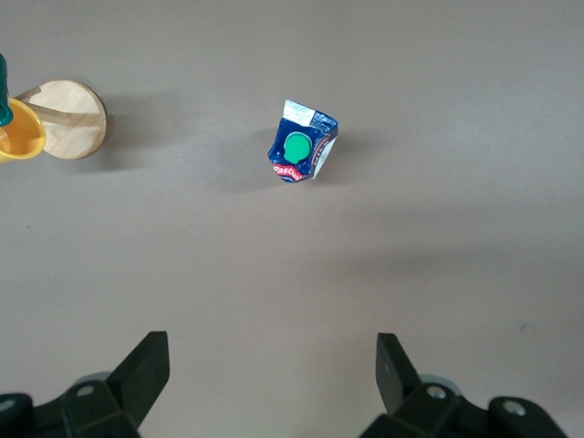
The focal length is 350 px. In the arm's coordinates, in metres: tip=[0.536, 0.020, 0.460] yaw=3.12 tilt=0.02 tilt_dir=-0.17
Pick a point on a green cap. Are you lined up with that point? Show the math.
Green cap: pixel (298, 143)
Where the gripper would land: (294, 235)
Gap right in the picture: about 0.012 m
Gap up in the picture: about 0.135 m
Picture right, in the arm's axes = (cos(yaw), sin(yaw)) = (cos(3.12), sin(3.12)) = (-1.000, 0.022)
Picture up, in the arm's axes = (-sin(yaw), cos(yaw)) = (-0.022, -1.000)
Move = gap right * picture right + gap up * picture up = 0.012 * (-1.000, 0.022) + 0.135 * (-0.022, -1.000) = (-0.015, -0.135) m
Target = tip + move = (0.536, 0.020) + (-0.015, -0.135) = (0.521, -0.115) m
Length of the move = sqrt((-0.015)^2 + (-0.135)^2) = 0.136 m
Lined up (within 0.02 m)? 0.136 >= 0.02, so no
